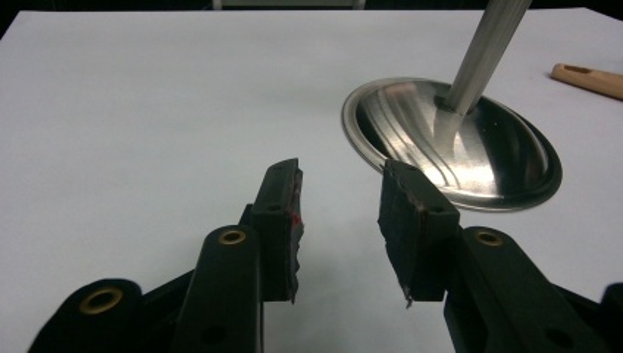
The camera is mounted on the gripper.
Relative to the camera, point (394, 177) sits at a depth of 0.09 m.
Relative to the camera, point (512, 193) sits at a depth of 0.18 m.
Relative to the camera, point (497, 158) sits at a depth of 0.20 m.
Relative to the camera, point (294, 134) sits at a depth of 0.20 m.
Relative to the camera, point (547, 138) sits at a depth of 0.23 m.
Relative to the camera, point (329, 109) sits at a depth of 0.23 m.
